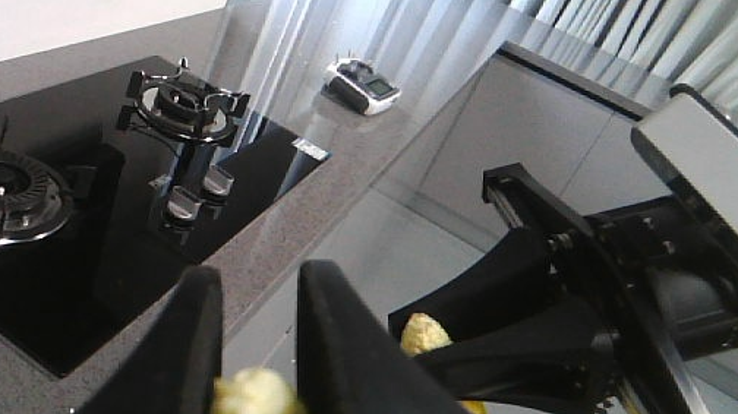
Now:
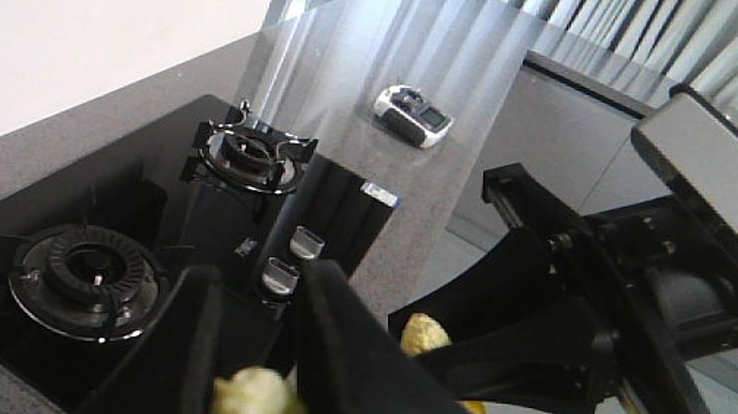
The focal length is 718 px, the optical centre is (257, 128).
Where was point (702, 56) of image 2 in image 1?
[688, 50]
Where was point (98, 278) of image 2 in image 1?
[1, 189]
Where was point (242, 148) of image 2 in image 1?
[174, 99]
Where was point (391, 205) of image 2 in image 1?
[319, 159]
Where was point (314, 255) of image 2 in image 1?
[224, 190]
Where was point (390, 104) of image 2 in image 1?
[336, 73]
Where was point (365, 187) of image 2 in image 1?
[296, 143]
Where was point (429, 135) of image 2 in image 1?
[373, 102]
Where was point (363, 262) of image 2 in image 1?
[278, 204]
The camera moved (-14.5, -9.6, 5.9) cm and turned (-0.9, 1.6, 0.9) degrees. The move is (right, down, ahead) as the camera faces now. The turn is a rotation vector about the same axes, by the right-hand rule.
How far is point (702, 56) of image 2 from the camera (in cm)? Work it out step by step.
Match in image 1: (688, 50)
Lens distortion: small
With the camera's turn undone = (688, 50) rotated by (0.9, -1.6, -0.9) degrees = (661, 33)
Disparity in x = 661 - 702 = -41 px
Pixels from centre = 661 - 257 = 404 px
Depth = (focal length × move right - pixels from centre × move ahead) / disparity = (718 × (-14.5) - 404 × 5.9) / (-41) = (-10411 - 2383.6) / (-41) = -12794.6 / (-41) = 312.1 cm
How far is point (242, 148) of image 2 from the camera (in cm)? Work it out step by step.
Match in image 1: (174, 99)
Lens distortion: small
With the camera's turn undone = (174, 99) rotated by (0.9, -1.6, -0.9) degrees = (153, 89)
Disparity in x = 153 - 242 = -89 px
Pixels from centre = 153 - 257 = -104 px
Depth = (focal length × move right - pixels from centre × move ahead) / disparity = (718 × (-14.5) - (-104) × 5.9) / (-89) = (-10411 - (-613.6)) / (-89) = -9797.4 / (-89) = 110.1 cm
